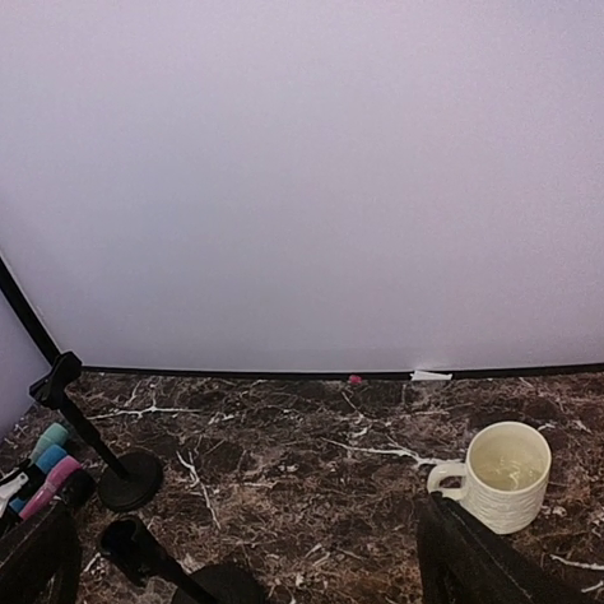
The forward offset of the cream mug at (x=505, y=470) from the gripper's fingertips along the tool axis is 22.9 centimeters.
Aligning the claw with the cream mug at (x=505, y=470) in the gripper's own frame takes 28.7 centimeters right and 25.5 centimeters down.
